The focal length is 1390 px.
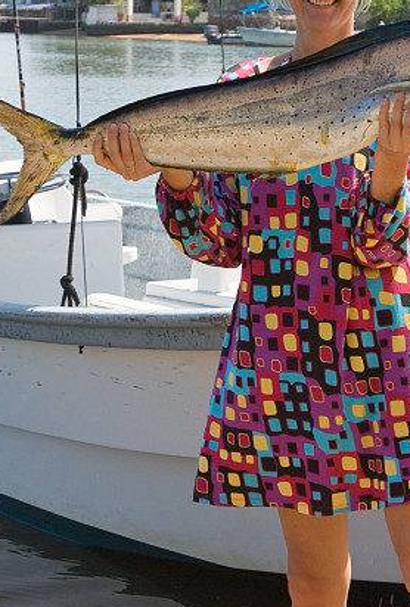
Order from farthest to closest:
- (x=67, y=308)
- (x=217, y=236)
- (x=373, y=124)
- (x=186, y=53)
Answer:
(x=186, y=53) → (x=67, y=308) → (x=217, y=236) → (x=373, y=124)

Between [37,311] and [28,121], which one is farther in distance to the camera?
[37,311]

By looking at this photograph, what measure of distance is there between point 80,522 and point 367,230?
3.36 metres

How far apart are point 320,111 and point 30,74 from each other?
5050cm

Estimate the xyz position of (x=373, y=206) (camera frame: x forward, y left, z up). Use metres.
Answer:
(2.83, -0.34, 0.20)

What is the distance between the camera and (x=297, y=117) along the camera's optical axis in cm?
281

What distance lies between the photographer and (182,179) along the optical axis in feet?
10.3

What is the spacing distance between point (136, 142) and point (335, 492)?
879 millimetres

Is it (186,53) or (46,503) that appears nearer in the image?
(46,503)

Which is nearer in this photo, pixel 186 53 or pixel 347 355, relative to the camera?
pixel 347 355

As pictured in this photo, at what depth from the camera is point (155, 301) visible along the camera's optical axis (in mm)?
7094

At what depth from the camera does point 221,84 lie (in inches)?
116

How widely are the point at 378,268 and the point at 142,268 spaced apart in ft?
18.2

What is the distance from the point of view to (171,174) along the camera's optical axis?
10.2 ft

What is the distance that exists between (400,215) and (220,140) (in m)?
0.41

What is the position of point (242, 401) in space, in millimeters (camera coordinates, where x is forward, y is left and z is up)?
(3079, -83, -218)

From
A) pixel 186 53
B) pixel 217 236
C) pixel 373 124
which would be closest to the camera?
pixel 373 124

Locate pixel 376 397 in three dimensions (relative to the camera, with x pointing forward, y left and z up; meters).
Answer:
(2.96, -0.37, -0.20)

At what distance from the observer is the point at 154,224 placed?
838 centimetres

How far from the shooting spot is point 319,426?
118 inches

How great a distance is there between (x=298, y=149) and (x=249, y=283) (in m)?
0.39

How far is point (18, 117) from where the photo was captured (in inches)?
129

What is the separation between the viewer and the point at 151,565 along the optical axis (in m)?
5.87
